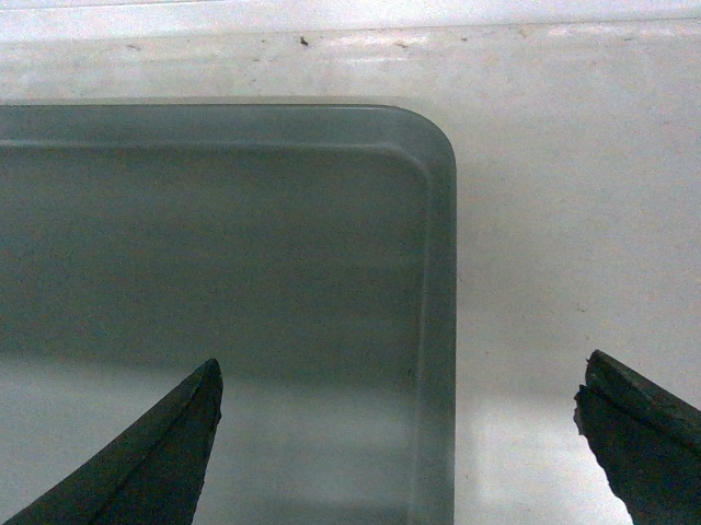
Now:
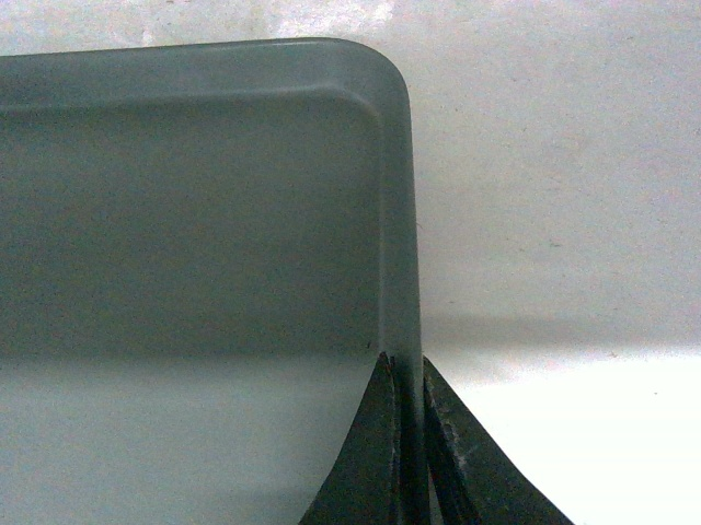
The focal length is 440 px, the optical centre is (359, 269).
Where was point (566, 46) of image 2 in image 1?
[605, 127]
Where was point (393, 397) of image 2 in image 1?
on the gripper
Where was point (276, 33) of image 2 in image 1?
[347, 94]
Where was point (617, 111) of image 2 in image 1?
[646, 191]
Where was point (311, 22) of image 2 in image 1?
[378, 87]
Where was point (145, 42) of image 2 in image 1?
[233, 93]
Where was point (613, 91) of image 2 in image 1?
[645, 172]
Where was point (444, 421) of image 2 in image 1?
on the gripper
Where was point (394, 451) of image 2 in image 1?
on the gripper
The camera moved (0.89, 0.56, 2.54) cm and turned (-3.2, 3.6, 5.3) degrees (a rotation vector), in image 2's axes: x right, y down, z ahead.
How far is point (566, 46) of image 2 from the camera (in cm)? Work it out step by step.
Match in image 1: (605, 127)
Lens distortion: small
Without the rotation = (605, 127) rotated by (3.2, -3.6, -5.3) degrees = (560, 84)
Disparity in y = 84 − 46 = 38 px
Pixels from centre = 84 − 269 = -185 px
Depth = (focal length × move down − pixels from centre × move ahead) / disparity = (440 × 0.56 − (-185) × 2.54) / 38 = (246.4 − (-469.9)) / 38 = 716.3 / 38 = 18.8 cm
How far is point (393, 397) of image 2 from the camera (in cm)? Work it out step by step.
Match in image 1: it moves with the camera, so can't triangulate
Depth by eye ≈ 8.2 cm
